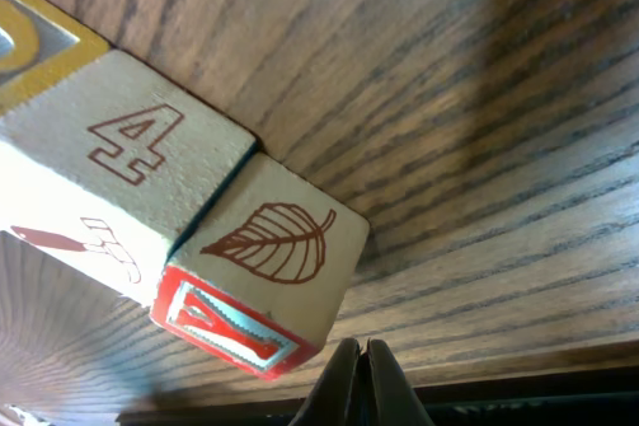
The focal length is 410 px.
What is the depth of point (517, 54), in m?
0.057
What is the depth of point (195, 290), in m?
0.068
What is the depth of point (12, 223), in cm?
7.1
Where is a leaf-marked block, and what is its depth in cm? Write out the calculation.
Pixel: (255, 280)
Edges: (197, 230), (334, 318)
Span in pixels = √((334 - 197)² + (318 - 230)²) = 163 px
Physical span ≈ 2.8 cm
Depth = focal length · physical span / span in pixels = 410 · 2.8 / 163 = 7.0 cm
